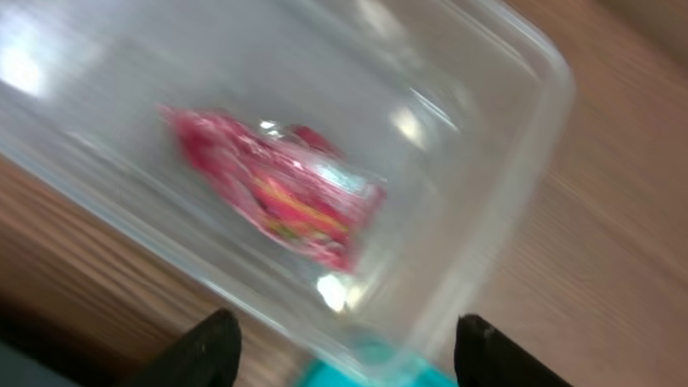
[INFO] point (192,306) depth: 25 cm.
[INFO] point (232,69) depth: 28 cm.
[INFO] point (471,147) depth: 30 cm.
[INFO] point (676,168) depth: 32 cm.
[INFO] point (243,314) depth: 25 cm.
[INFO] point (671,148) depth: 32 cm.
